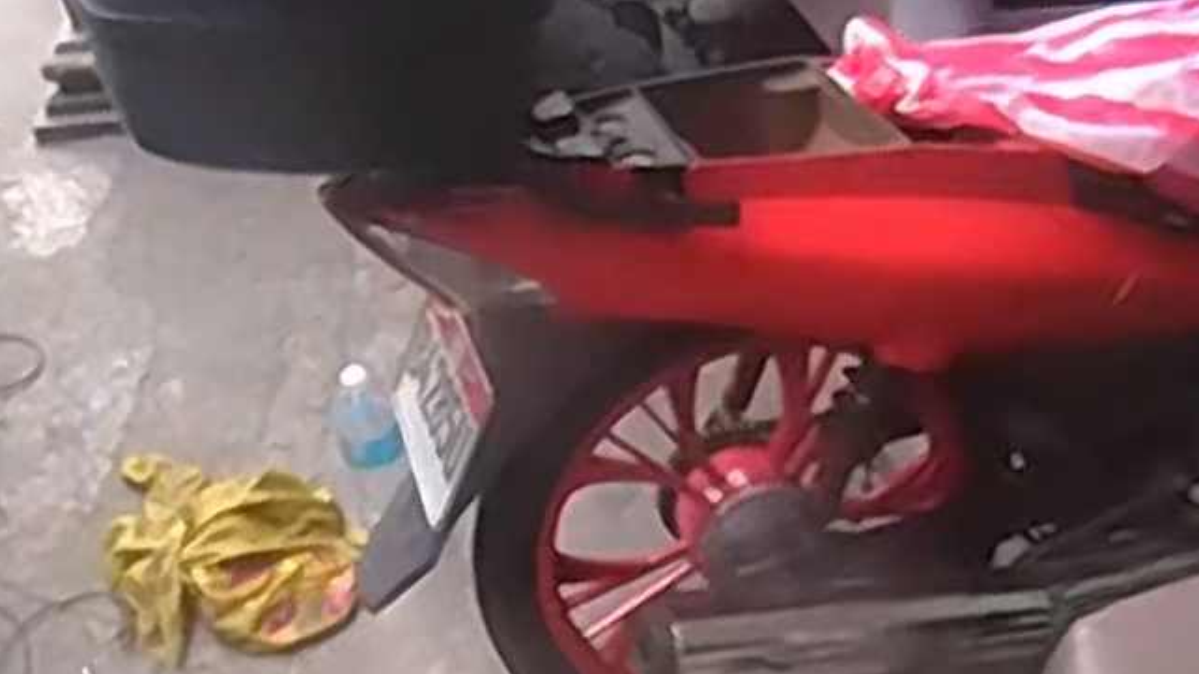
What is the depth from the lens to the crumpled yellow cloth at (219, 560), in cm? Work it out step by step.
Edges: (104, 556), (361, 556)
Actual size across the line of sight ~ 32.3 cm
Size in the image = 361 - 104 = 257 px
Focal length ~ 1480 px
Depth = focal length * actual size / size in the image = 1480 * 32.3 / 257 = 186.0 cm
